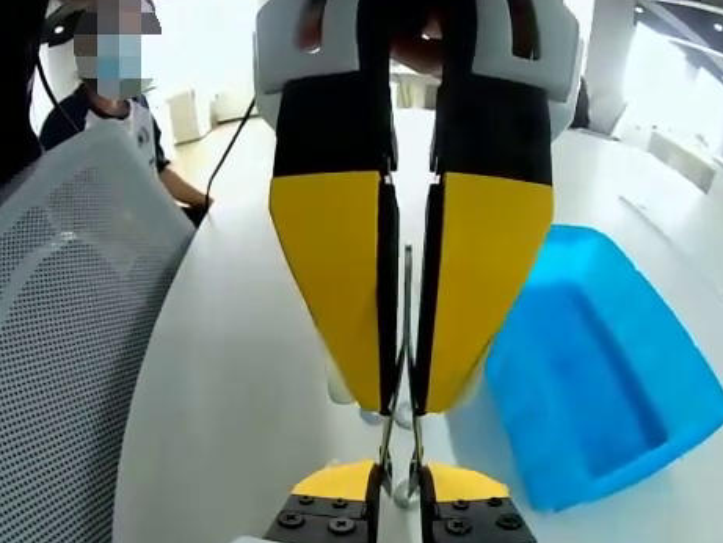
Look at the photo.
Input: How far apart, point to point, are the spot at (432, 532) and the spot at (176, 80) in millimeters? Digits only.
Output: 4794
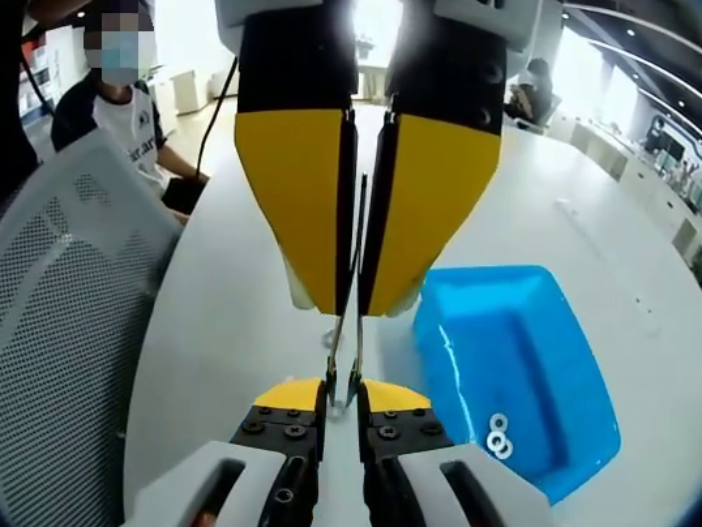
Input: How far apart, point to point, are the spot at (563, 282) and the spot at (496, 335) in millimeters? Digits only.
Output: 140
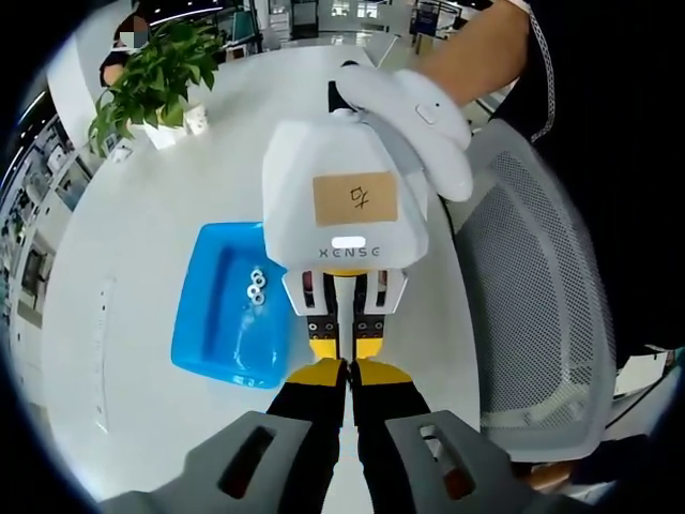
Input: How far apart, point to point, are the spot at (209, 263) and the tan label at pixel (355, 199) in millimeters? Digits only.
Output: 250
